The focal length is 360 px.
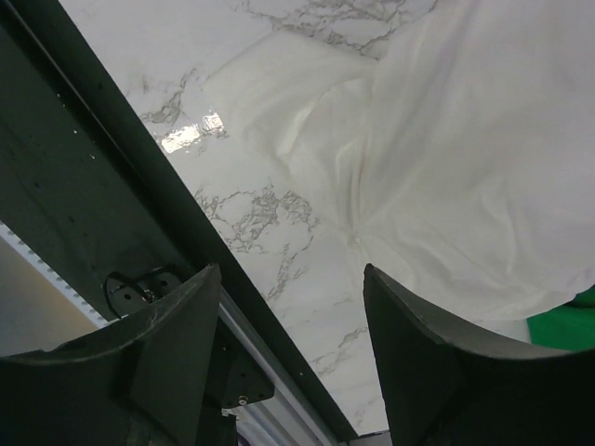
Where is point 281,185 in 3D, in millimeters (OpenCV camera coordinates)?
(-11, -29, 272)

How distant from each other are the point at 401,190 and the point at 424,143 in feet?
0.124

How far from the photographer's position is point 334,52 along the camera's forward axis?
0.222 meters

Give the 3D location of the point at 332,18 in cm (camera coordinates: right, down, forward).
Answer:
(2.2, -12.1, 21.2)

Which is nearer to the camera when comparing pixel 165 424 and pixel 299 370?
pixel 165 424

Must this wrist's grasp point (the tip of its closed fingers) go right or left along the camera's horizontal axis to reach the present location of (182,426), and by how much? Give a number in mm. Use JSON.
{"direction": "left", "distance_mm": 29}

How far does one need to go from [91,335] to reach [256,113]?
0.192 meters

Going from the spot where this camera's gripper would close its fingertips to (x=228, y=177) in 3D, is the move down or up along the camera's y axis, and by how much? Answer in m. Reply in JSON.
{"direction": "up", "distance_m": 0.056}

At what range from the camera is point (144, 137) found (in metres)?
0.257

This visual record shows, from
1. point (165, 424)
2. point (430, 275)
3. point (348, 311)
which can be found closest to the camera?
point (165, 424)

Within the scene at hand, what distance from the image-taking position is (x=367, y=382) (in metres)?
0.400

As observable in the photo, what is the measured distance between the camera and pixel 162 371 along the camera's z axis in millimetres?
85

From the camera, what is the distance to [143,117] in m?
0.247

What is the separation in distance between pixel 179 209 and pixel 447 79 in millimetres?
214

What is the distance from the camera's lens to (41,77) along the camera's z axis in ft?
0.764

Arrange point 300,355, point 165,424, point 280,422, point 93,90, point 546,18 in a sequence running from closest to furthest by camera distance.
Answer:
point 165,424
point 546,18
point 93,90
point 300,355
point 280,422

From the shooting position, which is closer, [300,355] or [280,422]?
[300,355]

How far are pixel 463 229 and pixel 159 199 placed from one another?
0.238m

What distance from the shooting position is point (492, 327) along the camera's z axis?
0.347m

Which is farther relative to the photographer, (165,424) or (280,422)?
(280,422)

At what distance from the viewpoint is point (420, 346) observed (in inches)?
3.24

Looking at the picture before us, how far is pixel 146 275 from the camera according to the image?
1.038 feet

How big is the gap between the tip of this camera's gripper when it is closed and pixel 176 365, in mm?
64

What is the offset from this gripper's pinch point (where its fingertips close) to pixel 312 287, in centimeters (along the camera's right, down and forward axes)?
(1.7, 3.6, 17.7)

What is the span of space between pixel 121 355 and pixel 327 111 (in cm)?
20.9

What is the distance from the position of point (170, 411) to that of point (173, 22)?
214 millimetres

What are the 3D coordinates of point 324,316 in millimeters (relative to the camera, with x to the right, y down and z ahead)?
(28, 88, 346)
